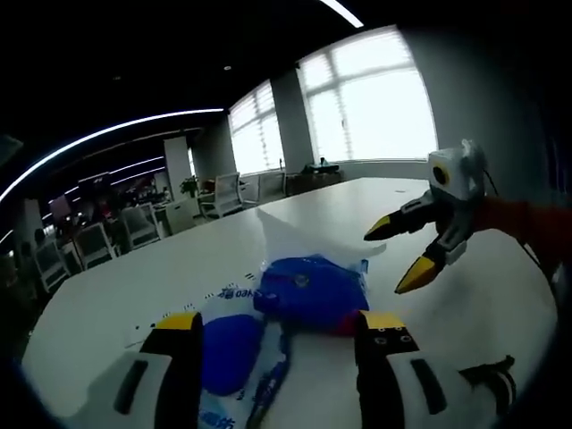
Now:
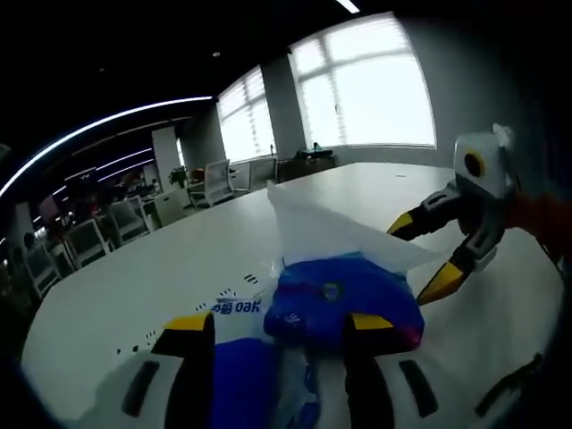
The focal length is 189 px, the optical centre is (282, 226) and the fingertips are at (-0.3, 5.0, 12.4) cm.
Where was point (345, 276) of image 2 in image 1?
[311, 270]
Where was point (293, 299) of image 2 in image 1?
[274, 285]
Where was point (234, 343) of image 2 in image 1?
[230, 318]
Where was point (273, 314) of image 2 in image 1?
[258, 294]
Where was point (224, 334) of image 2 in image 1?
[224, 312]
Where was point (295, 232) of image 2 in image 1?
[277, 239]
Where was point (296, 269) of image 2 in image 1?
[277, 264]
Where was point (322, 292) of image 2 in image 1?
[293, 280]
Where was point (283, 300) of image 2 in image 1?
[267, 285]
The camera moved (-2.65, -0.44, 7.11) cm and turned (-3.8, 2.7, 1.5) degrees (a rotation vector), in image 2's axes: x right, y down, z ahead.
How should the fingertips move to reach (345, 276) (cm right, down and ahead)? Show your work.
Same point in image 1: (311, 270)
Lens distortion: too large to triangulate
Estimated depth ~ 13.2 cm
Right of the camera ~ 4.7 cm
Down from the camera ~ 3.7 cm
From the fingertips = (right, down, depth) - fingertips = (4.7, 3.7, 13.2) - (-0.3, 5.0, 12.4) = (5.0, -1.3, 0.8) cm
Between the fingers? maybe
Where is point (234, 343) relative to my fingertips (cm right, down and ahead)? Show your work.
Same point in image 1: (230, 318)
Lens distortion: too large to triangulate
Estimated depth ~ 14.2 cm
Right of the camera ~ -4.3 cm
Down from the camera ~ 10.5 cm
From the fingertips = (right, down, depth) - fingertips = (-4.3, 10.5, 14.2) - (-0.3, 5.0, 12.4) = (-4.0, 5.5, 1.8) cm
Between the fingers? no
